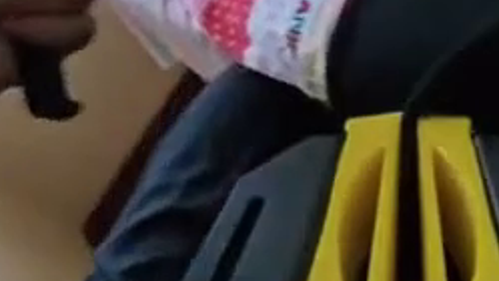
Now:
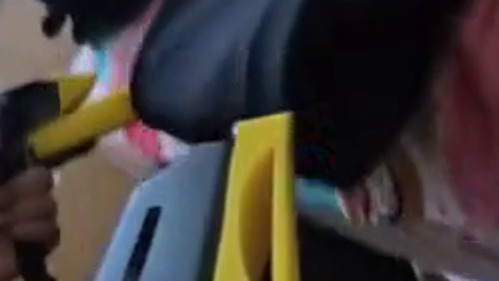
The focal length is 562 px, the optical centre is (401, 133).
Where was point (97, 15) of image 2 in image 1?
out of view
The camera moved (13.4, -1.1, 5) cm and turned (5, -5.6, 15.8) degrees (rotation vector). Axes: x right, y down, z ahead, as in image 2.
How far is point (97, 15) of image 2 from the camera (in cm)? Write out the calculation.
Match in image 1: out of view, so can't triangulate
Depth by eye ~ 75.4 cm
